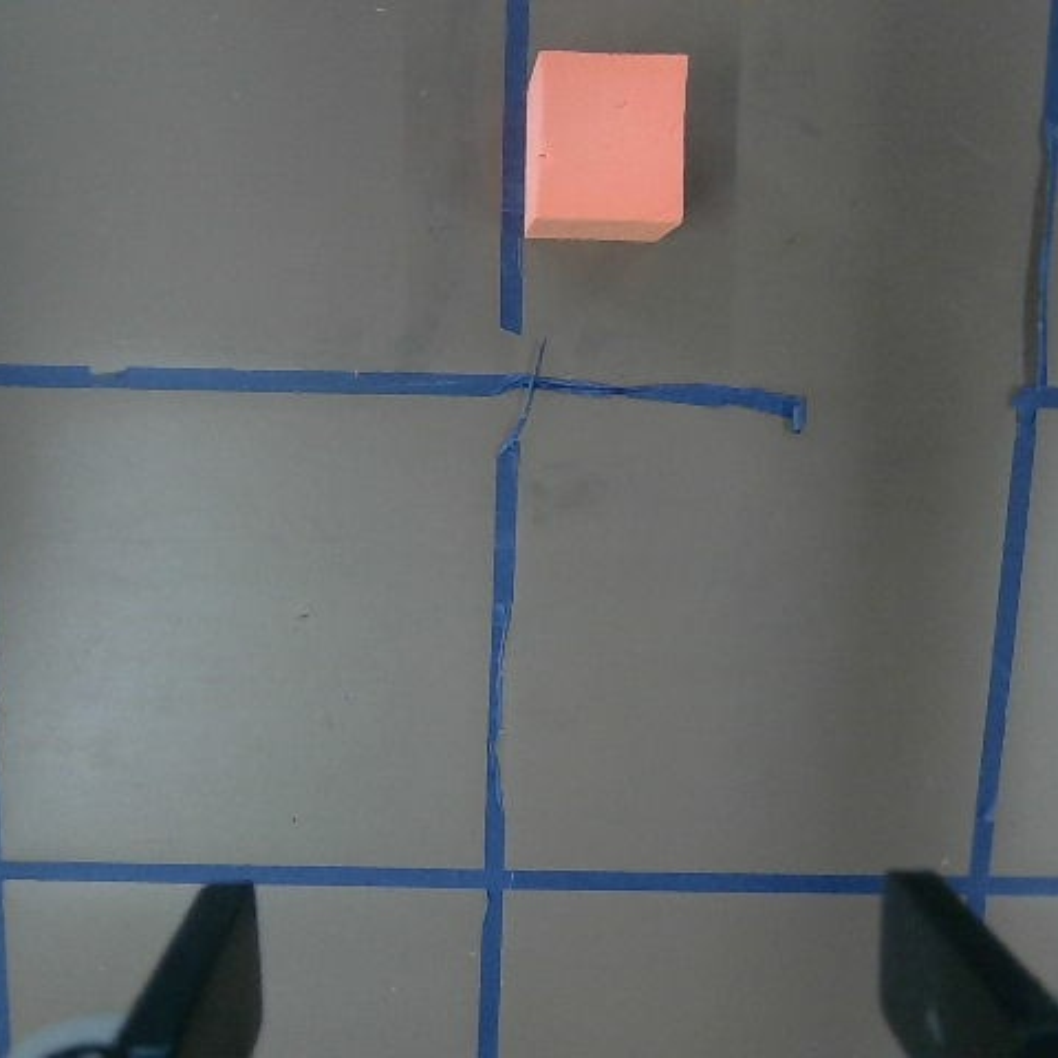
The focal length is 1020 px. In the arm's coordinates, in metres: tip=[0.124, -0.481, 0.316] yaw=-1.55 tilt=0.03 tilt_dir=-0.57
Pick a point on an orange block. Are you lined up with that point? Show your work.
Orange block: pixel (602, 111)
Spot straight below the gripper: (508, 601)
Error right in the image: about 0.038 m
Error up in the image: about 0.198 m
Image right, in the arm's axes = (cos(yaw), sin(yaw)) = (cos(-1.55), sin(-1.55)) = (0.021, -1.000)
Image up, in the arm's axes = (-sin(yaw), cos(yaw)) = (1.000, 0.021)
Move = error right * image right + error up * image up = 0.038 * (0.021, -1.000) + 0.198 * (1.000, 0.021) = (0.199, -0.034) m
New position = tip + move = (0.124, -0.481) + (0.199, -0.034) = (0.323, -0.515) m
Distance to move = sqrt(0.199^2 + (-0.034)^2) = 0.202 m
Lined up (within 0.02 m)? 0.202 >= 0.02, so no
